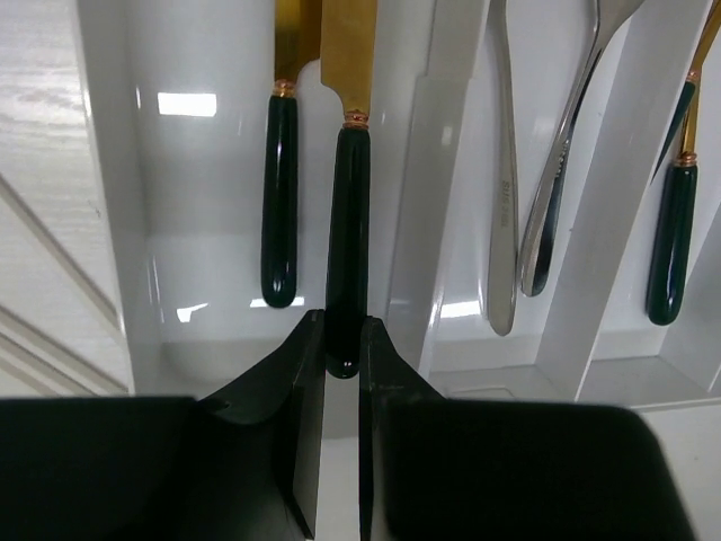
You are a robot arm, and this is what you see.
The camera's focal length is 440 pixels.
Query: If you measured from the camera, would pixel (225,238) or pixel (550,370) be closer?
[A] pixel (550,370) [B] pixel (225,238)
Result: B
Query: Pixel (261,177) is how far from pixel (418,162)?
[A] 5.9 centimeters [B] 4.0 centimeters
Result: A
Query: How far does pixel (418,162) lie from the point of view of this shot?
[A] 35.6 centimeters [B] 16.8 centimeters
Result: B
Query: So how far away from us is pixel (36,88) in this picture?
[A] 14.0 centimeters [B] 7.5 centimeters
Result: A
Query: Camera distance of pixel (60,141)?
[A] 24.2 centimeters [B] 9.0 centimeters [C] 14.8 centimeters [D] 5.5 centimeters
Result: C
Query: Tell me the distance from the camera to pixel (37,178).
[A] 7.8 centimeters [B] 29.3 centimeters [C] 15.1 centimeters
Result: C
Query: Tell me the distance from the camera to pixel (261,177).
[A] 16.5 centimeters [B] 24.4 centimeters [C] 53.3 centimeters [D] 36.0 centimeters
Result: A
